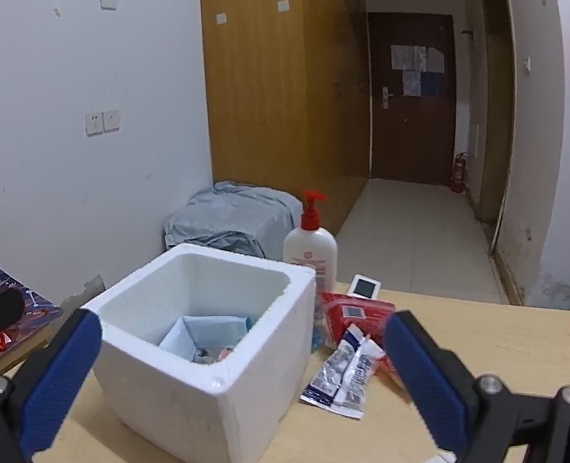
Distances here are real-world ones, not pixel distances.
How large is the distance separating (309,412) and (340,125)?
2.23m

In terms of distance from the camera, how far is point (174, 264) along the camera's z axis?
37.5 centimetres

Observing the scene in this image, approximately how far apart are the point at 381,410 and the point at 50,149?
1.21 meters

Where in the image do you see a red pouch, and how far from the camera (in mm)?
[355, 314], 438 mm

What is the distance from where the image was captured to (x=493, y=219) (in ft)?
8.75

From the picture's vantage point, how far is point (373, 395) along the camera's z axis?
37.7cm

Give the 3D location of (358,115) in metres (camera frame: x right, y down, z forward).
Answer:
(0.711, -1.084, 3.043)

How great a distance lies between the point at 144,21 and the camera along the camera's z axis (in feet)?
4.01

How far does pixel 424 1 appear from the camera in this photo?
10.032ft

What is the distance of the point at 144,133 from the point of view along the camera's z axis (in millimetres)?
1381

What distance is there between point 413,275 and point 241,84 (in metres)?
1.52

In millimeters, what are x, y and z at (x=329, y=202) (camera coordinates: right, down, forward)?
(296, -188, 2255)

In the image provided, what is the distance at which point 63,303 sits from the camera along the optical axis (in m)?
1.08

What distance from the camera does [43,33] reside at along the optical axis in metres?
0.79

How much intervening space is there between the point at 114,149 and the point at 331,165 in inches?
54.71

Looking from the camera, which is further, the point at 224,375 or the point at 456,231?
the point at 456,231

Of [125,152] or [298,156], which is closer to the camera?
[125,152]

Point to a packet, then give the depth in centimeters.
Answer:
[344,372], 39.0 centimeters

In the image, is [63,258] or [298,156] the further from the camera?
[298,156]
